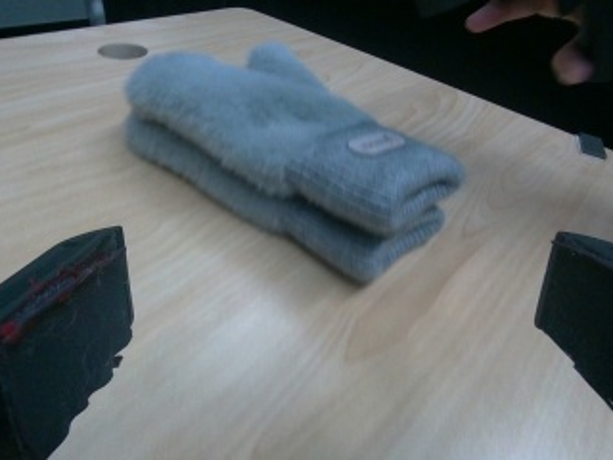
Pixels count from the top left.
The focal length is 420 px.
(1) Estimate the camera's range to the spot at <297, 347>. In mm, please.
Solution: Roughly 192 millimeters.
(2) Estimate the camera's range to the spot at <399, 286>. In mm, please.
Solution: Roughly 230 millimeters.
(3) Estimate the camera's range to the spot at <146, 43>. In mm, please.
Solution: Roughly 464 millimeters.
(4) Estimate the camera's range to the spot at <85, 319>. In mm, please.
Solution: Roughly 70 millimeters.
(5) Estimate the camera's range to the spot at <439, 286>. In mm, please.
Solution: Roughly 234 millimeters.
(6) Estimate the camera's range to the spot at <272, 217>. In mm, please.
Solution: Roughly 240 millimeters.
